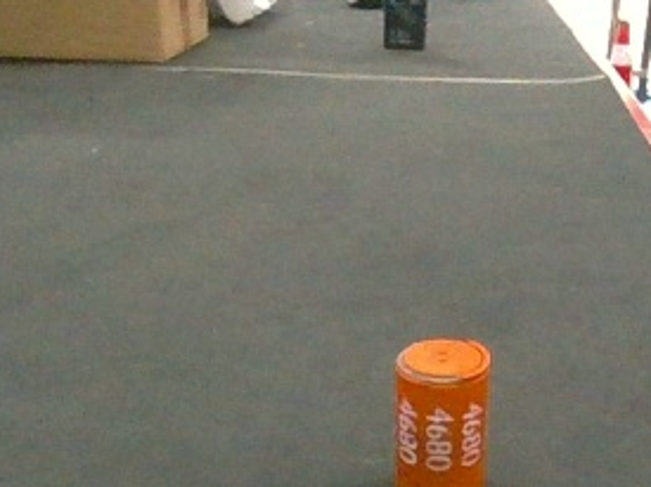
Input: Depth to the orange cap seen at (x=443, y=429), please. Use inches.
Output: 16.9 in
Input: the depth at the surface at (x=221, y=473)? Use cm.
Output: 49.2 cm
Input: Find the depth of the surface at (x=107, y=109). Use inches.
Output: 51.6 in
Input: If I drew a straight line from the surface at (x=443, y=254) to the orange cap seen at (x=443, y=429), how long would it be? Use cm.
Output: 38.4 cm
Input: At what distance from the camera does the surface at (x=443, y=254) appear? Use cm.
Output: 80.3 cm
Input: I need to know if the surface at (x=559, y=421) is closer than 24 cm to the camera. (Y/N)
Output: N
